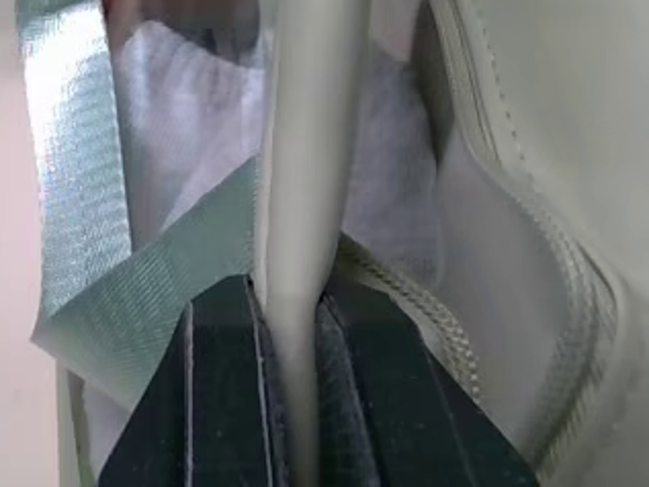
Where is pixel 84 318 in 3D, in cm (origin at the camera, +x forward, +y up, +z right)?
(12.7, -1.2, -3.9)

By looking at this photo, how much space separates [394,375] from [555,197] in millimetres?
50

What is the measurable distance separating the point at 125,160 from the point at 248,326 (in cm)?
10.8

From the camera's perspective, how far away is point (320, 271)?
0.084 m

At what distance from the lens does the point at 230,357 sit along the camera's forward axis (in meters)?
0.072

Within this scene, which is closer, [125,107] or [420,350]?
[420,350]

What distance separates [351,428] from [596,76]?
7.2 cm

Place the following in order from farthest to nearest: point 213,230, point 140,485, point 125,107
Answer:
1. point 125,107
2. point 213,230
3. point 140,485

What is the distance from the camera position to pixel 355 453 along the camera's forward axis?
68 millimetres

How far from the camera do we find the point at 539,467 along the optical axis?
0.087 m

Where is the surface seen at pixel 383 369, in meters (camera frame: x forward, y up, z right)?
(0.072, -0.011, 0.005)

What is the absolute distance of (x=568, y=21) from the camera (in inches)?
4.84

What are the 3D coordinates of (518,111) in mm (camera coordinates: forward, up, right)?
(120, 19, 27)

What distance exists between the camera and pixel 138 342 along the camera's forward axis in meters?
0.122

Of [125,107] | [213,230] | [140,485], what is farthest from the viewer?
[125,107]

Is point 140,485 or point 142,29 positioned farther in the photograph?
point 142,29

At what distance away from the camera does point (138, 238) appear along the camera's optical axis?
16.0 centimetres

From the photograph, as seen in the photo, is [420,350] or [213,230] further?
[213,230]

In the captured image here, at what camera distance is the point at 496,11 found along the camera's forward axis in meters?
0.127

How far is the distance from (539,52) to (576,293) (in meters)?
0.044

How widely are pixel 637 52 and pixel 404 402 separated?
0.241 feet

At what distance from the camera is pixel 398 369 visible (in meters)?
0.072

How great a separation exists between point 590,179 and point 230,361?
0.062m
